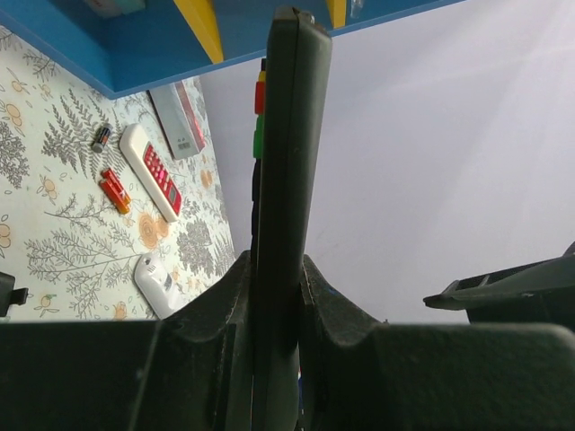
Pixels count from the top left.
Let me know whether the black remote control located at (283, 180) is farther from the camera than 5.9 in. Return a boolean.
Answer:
false
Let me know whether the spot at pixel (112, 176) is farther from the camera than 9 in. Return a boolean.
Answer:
true
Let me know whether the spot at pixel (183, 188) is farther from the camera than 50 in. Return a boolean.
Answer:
false
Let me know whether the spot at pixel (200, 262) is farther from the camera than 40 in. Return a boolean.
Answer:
false
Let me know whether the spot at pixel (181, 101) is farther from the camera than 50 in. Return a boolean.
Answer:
false
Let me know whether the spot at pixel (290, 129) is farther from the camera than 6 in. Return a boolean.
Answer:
false
